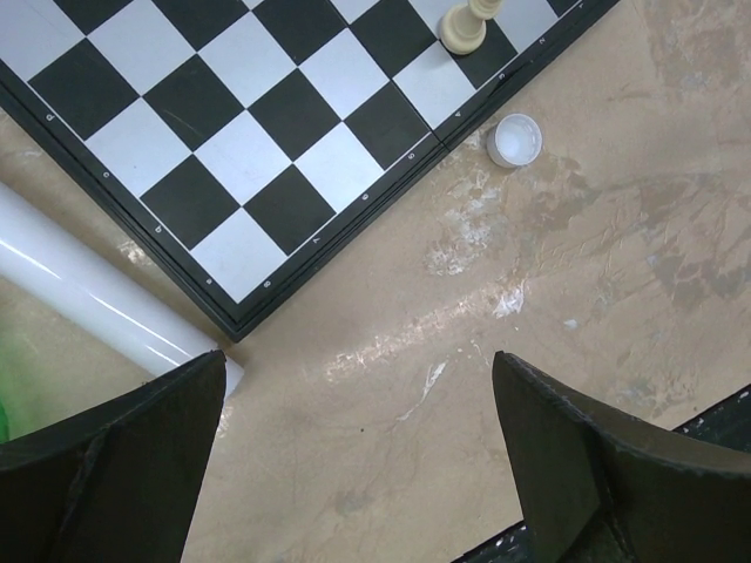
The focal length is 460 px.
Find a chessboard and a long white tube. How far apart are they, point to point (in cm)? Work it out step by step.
Chessboard: pixel (243, 131), depth ~ 23.5 cm
Long white tube: pixel (45, 260), depth ~ 20.7 cm
Offset across the image ~ 10.7 cm
Depth offset = 23.5 - 20.7 = 2.8 cm
Total distance = sqrt(offset across the image**2 + depth offset**2) = sqrt(10.7**2 + 2.8**2) = 11.1 cm
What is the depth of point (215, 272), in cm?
23.6
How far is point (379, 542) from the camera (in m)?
0.285
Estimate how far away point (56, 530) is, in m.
0.070
